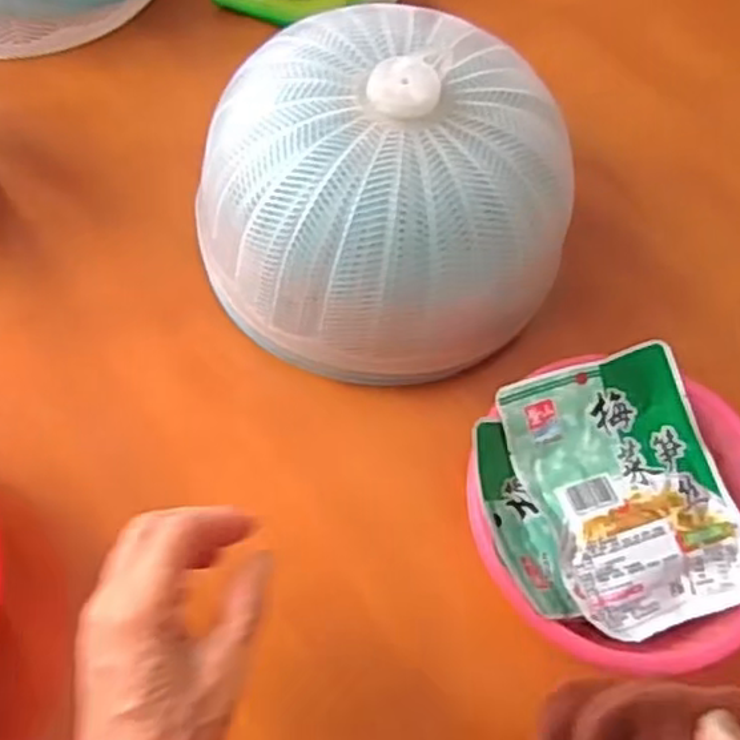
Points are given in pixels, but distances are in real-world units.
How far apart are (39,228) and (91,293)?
0.06 m

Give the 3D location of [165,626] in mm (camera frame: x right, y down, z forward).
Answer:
(-81, 101, 339)

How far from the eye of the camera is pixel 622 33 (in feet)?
2.26

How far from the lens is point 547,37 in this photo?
0.68 metres

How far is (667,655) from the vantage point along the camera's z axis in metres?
0.45

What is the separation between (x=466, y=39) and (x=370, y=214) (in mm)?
146

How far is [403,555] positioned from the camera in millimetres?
501

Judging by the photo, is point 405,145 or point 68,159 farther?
point 68,159

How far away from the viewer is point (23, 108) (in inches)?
24.22

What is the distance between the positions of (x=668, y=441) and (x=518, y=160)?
184 millimetres

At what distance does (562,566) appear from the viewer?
1.553 ft

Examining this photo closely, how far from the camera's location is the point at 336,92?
1.587ft

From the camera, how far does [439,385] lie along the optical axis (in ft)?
1.79

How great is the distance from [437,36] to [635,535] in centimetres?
31.3

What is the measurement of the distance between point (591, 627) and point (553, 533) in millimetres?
51

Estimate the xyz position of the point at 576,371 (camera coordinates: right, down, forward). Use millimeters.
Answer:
(119, 0, 497)

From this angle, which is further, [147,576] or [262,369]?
[262,369]

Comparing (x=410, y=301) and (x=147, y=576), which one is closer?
(x=147, y=576)

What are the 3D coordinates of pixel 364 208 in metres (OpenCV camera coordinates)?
(-0.003, -0.088, 0.456)

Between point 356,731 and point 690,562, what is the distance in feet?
0.67

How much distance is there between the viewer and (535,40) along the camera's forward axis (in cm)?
67.9

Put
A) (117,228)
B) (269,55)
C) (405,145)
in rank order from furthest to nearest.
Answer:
(117,228)
(269,55)
(405,145)

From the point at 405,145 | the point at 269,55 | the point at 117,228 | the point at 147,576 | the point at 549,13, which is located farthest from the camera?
the point at 549,13
